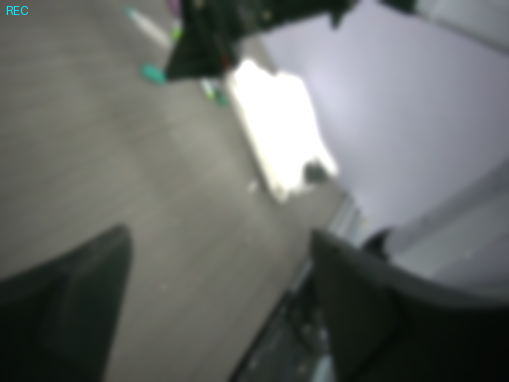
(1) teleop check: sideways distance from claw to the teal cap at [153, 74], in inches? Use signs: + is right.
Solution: -3.5
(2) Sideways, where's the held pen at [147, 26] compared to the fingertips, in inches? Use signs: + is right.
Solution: -4.1
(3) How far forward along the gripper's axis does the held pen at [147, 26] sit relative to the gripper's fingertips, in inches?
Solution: 15.4
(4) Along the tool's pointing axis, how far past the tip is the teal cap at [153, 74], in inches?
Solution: 12.3
